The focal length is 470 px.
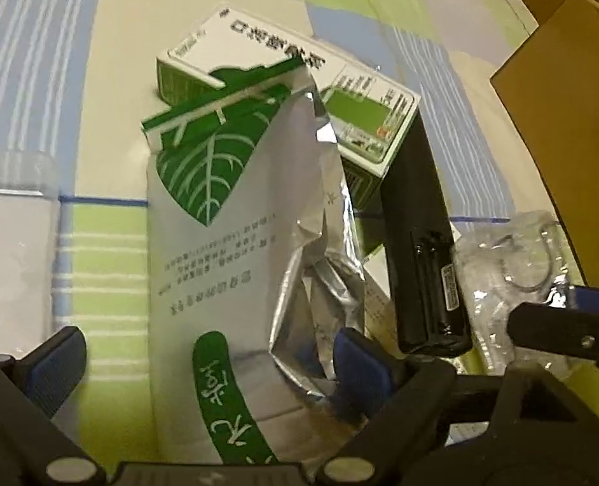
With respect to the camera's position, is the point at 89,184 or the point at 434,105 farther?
the point at 434,105

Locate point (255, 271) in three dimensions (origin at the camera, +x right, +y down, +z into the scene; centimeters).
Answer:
(-1.2, 0.8, 13.3)

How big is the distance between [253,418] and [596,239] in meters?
0.328

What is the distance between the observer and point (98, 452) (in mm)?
146

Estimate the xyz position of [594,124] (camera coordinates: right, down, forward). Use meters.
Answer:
(0.238, -0.087, 0.314)

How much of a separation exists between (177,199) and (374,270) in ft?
0.348

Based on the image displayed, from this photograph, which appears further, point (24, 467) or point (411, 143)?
point (411, 143)

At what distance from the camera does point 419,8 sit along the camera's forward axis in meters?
0.401

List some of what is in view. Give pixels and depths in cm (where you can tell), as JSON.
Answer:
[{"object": "silver-and-green foil pouch", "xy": [222, 222]}, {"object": "green-and-white carton", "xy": [364, 108], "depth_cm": 20.4}]

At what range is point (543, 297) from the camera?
0.687 ft

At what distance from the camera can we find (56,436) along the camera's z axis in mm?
64

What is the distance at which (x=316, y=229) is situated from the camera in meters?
0.133

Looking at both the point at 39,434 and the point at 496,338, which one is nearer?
the point at 39,434

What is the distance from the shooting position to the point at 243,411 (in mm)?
123

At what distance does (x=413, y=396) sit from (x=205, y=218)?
0.090 metres

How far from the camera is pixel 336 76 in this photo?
20.9 cm

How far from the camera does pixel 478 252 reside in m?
0.215
